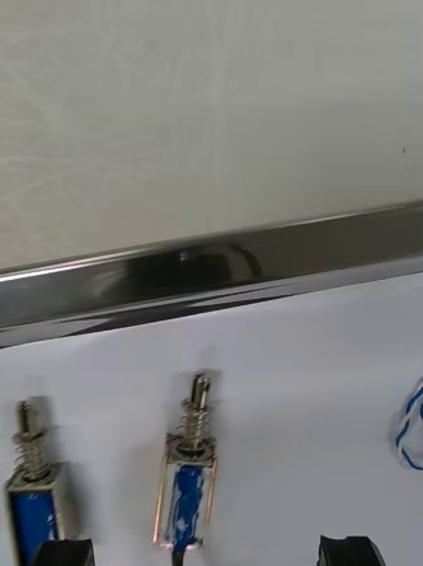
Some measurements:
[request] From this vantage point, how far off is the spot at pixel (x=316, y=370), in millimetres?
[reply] 150
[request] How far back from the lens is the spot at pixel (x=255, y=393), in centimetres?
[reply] 15.0
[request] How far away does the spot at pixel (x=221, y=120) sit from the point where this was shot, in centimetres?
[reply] 13.6
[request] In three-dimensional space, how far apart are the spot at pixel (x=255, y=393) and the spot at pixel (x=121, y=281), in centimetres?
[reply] 6.2
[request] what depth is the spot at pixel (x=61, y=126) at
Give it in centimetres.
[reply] 13.1
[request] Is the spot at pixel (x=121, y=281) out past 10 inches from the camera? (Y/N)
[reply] N
